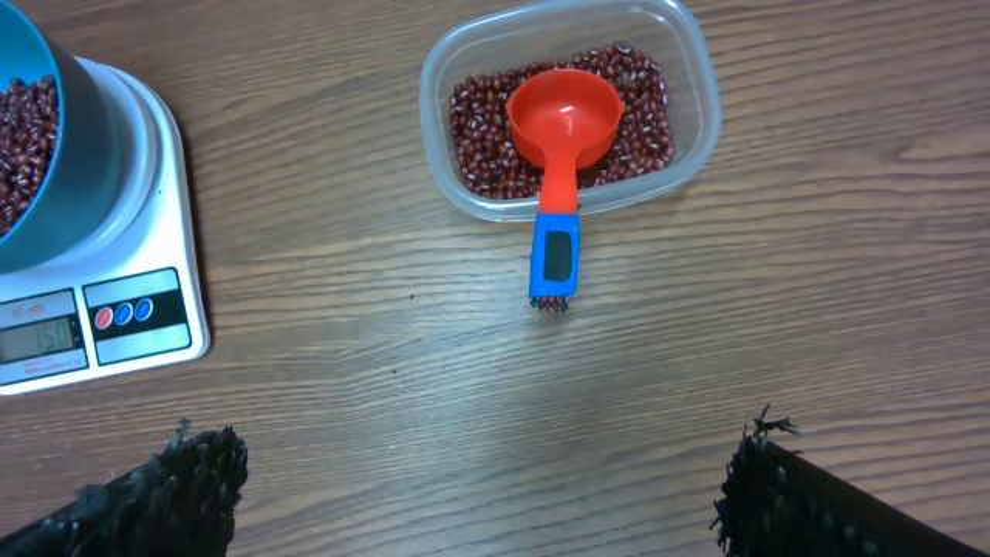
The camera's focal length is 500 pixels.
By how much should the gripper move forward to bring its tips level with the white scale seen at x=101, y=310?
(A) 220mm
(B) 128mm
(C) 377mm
A

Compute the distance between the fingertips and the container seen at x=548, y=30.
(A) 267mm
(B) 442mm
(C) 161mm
A

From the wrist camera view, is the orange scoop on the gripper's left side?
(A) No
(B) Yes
A

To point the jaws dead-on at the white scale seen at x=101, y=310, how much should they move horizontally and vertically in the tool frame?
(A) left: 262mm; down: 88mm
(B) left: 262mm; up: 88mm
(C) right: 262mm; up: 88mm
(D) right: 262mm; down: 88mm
A

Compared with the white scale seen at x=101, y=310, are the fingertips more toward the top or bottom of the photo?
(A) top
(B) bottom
B

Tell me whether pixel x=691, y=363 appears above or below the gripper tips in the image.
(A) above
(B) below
A

